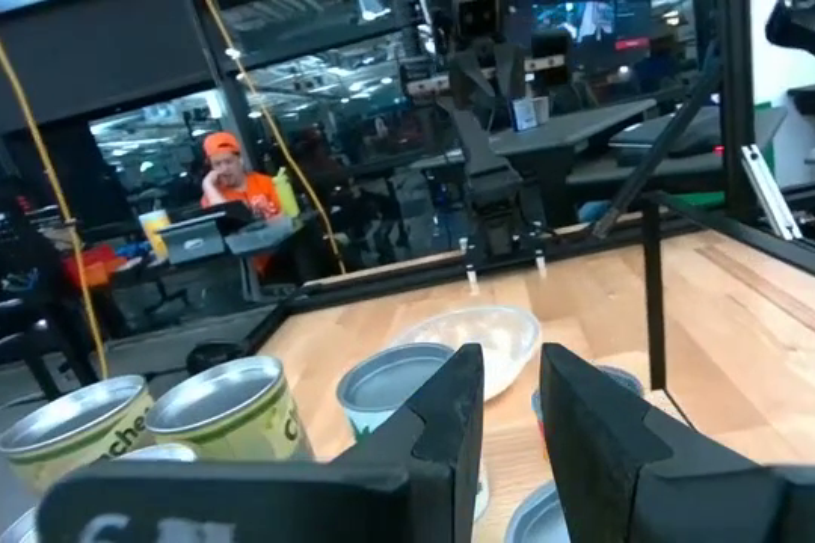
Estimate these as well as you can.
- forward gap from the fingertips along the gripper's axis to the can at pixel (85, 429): 11.0 cm
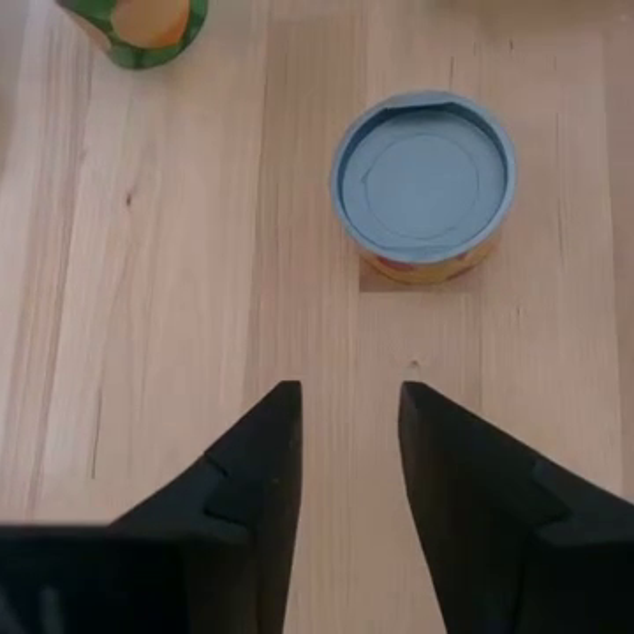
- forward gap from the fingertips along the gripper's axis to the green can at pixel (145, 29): 18.9 cm
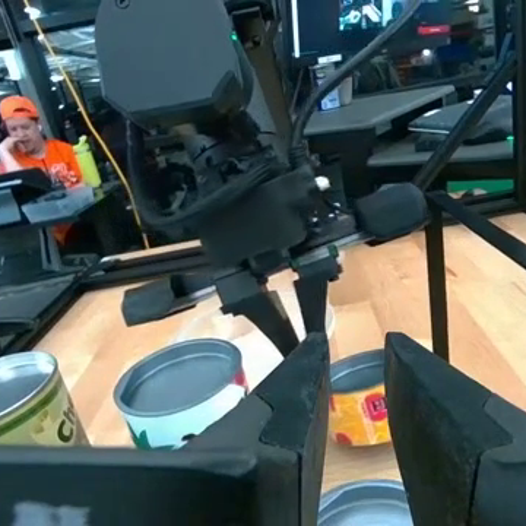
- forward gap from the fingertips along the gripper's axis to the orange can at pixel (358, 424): 14.4 cm
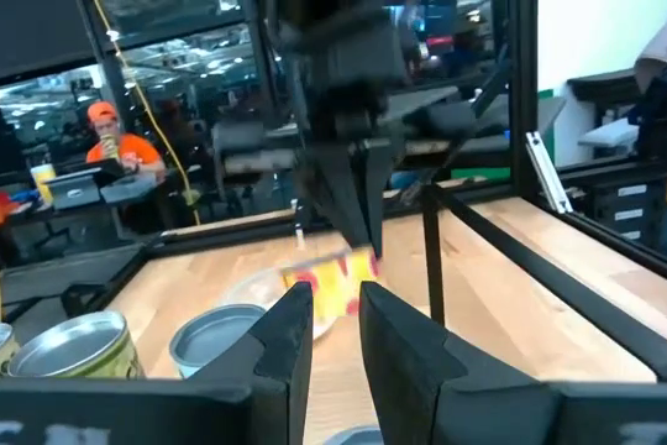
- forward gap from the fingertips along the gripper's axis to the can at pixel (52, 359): 10.7 cm
